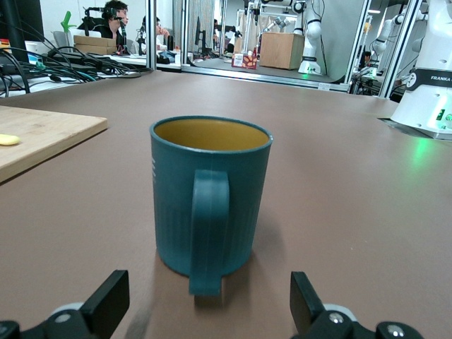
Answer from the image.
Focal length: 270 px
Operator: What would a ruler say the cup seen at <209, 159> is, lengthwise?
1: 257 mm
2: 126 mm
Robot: 2: 126 mm
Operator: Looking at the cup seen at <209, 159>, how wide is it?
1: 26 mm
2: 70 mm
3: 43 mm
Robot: 2: 70 mm
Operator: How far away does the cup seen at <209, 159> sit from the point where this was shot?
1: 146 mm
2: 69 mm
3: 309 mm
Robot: 1: 146 mm
